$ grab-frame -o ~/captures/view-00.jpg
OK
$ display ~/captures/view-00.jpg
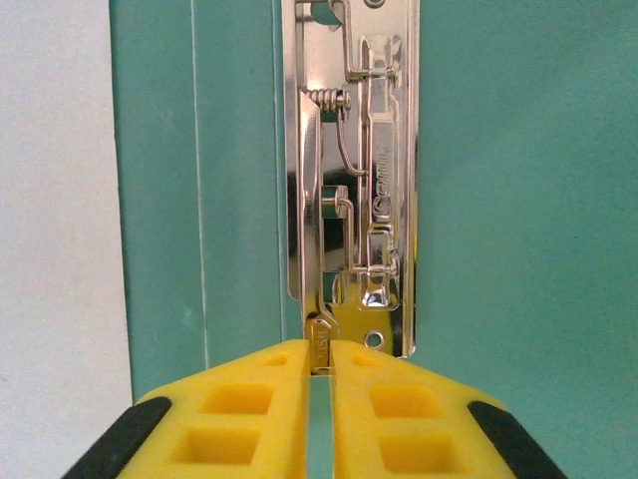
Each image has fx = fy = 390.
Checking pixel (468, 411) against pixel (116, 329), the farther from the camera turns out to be pixel (116, 329).
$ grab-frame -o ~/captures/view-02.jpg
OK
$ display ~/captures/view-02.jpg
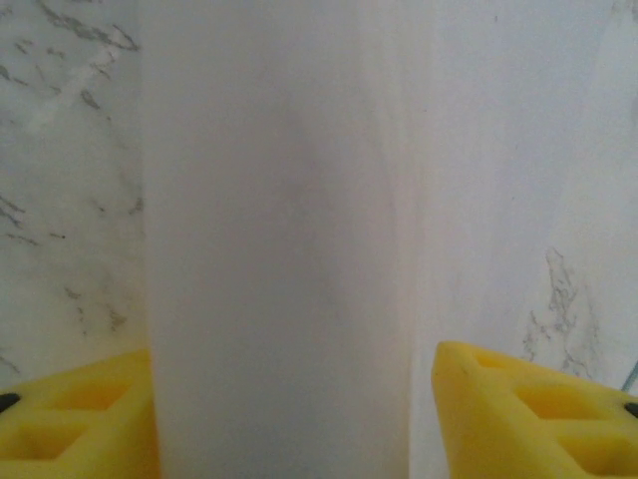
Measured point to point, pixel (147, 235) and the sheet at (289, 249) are 3.4 centimeters apart.
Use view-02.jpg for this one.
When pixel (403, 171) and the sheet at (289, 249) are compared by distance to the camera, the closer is the sheet at (289, 249).
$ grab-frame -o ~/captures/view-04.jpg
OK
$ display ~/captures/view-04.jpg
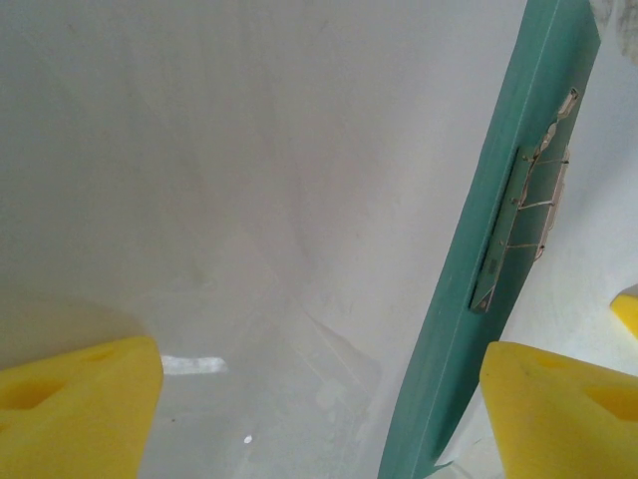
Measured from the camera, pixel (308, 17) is 10.3 centimeters away.
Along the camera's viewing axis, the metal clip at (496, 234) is 22.6 centimeters out.
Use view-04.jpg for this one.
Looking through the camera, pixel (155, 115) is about 8.2 centimeters away.
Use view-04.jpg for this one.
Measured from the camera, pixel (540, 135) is 24.5 centimeters away.
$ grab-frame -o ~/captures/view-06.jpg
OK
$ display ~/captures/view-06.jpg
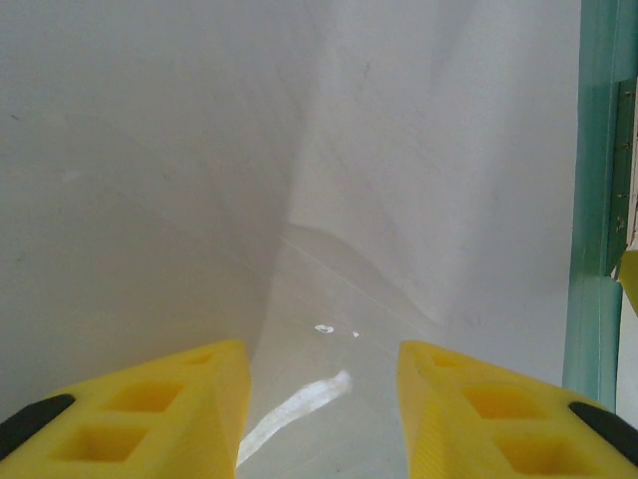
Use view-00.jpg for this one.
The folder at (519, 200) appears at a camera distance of 10.5 centimeters.
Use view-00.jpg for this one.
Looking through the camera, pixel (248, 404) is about 7.0 centimeters away.
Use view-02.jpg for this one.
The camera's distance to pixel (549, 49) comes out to 14.3 centimeters.
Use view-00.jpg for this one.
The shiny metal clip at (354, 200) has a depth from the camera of 9.2 centimeters.
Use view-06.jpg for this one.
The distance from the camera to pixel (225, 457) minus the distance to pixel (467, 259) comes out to -5.2 centimeters.
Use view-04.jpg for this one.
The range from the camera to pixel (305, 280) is 12.6 centimeters.
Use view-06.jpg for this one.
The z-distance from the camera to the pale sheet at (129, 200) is 7.7 centimeters.
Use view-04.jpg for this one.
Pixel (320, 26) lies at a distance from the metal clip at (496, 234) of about 16.7 centimeters.
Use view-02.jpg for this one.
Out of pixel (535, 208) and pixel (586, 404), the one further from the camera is pixel (535, 208).
